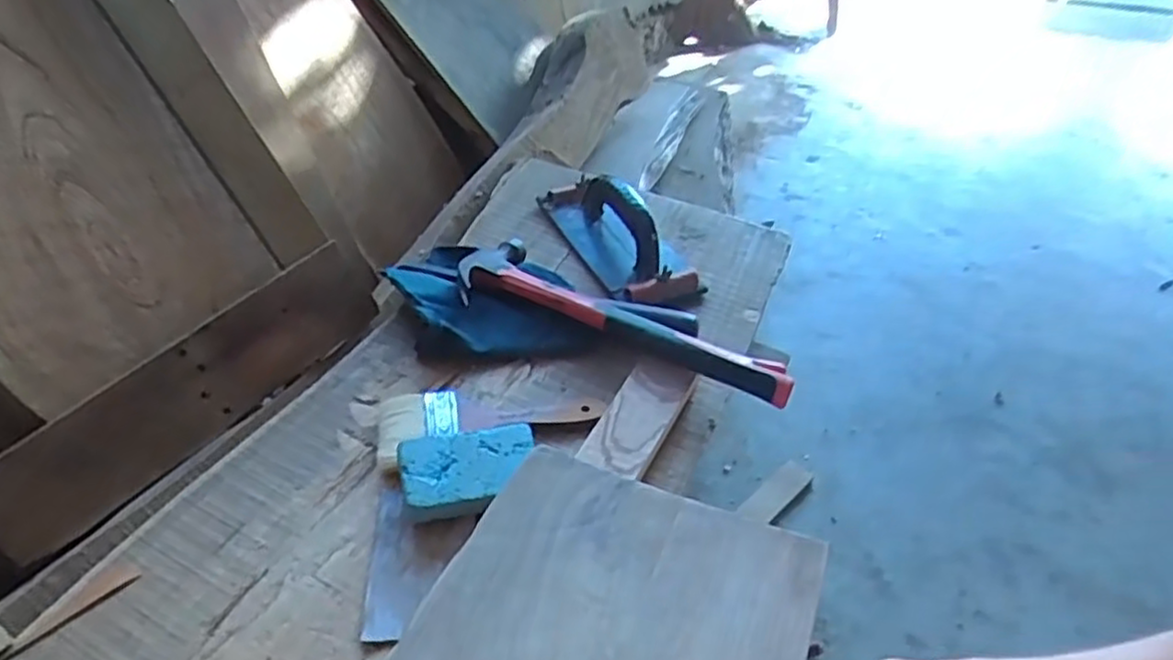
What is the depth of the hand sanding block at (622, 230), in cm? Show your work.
Edge pixels: (583, 173), (685, 302)
Actual span across the line of sight: about 17.8 cm
Span in pixels = sqrt((685 - 583)^2 + (302 - 173)^2) = 164 px
Focal length: about 730 px
Distance = focal length * actual span / span in pixels = 730 * 17.8 / 164 = 79.2 cm
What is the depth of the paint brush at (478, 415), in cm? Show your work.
Edge pixels: (376, 460), (605, 402)
Actual span across the line of sight: about 19.4 cm
Span in pixels = sqrt((605 - 376)^2 + (460 - 402)^2) = 236 px
Distance = focal length * actual span / span in pixels = 730 * 19.4 / 236 = 60.0 cm
